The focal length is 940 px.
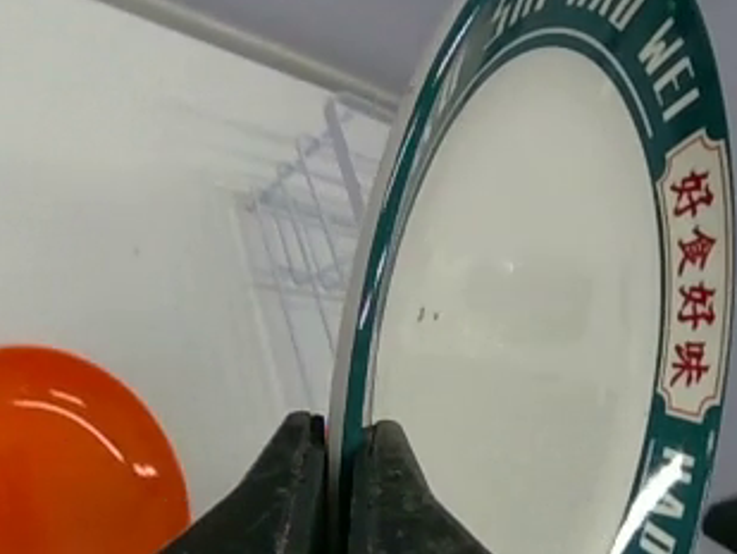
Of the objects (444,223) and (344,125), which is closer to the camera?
(444,223)

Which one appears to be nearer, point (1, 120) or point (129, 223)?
point (1, 120)

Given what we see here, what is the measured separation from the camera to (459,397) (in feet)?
0.632

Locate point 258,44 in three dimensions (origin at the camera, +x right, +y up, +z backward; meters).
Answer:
(-0.090, 0.191, -0.783)

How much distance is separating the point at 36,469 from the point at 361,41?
20.85 inches

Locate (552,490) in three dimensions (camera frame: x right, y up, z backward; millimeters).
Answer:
(45, -53, -227)

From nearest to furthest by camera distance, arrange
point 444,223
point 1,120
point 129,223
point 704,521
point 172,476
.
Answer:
point 444,223 < point 704,521 < point 172,476 < point 1,120 < point 129,223

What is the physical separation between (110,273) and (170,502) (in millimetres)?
138

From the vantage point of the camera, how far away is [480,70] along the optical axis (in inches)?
6.89

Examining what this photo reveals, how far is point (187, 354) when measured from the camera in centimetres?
55.1

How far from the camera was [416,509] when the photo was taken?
98 millimetres

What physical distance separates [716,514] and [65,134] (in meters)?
0.415

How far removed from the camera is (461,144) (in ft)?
0.597

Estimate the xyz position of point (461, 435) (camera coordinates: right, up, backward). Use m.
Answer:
(0.019, -0.033, -0.194)

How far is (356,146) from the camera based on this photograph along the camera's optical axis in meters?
0.825

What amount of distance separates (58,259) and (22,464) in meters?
0.125

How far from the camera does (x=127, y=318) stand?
527mm

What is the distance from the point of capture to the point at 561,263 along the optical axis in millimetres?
221

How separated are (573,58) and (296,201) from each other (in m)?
0.519

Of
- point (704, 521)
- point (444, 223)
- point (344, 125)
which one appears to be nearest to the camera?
point (444, 223)

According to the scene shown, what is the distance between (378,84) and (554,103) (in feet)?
2.359

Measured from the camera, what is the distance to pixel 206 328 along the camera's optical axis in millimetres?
573

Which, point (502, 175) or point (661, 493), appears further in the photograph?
point (661, 493)
